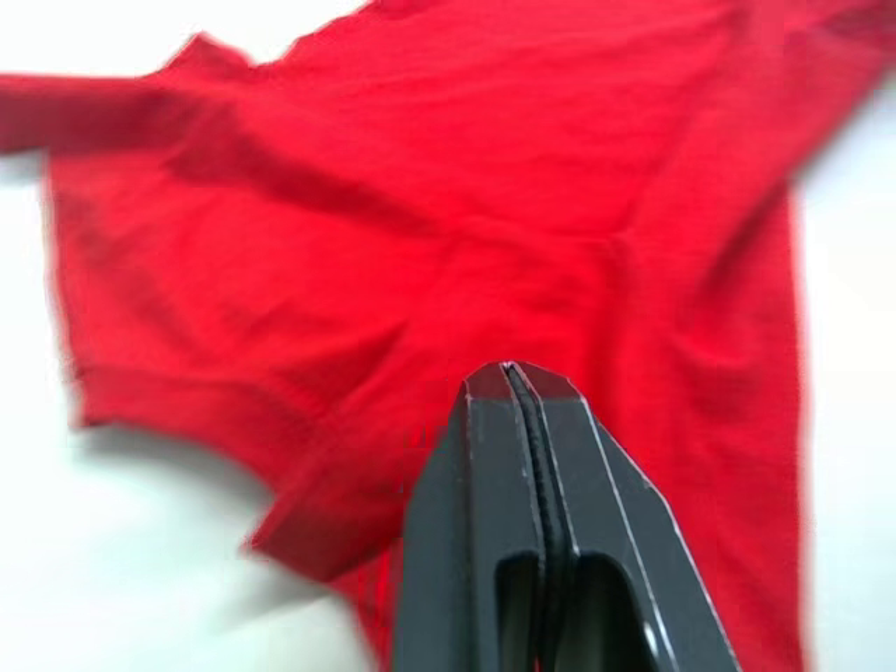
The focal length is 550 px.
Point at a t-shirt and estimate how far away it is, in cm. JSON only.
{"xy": [458, 185], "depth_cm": 18.4}
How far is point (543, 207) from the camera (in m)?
0.176
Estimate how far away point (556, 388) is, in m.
0.077
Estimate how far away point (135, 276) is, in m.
0.166
